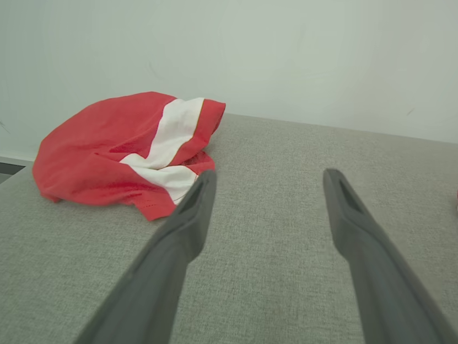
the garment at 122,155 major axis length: 195 millimeters
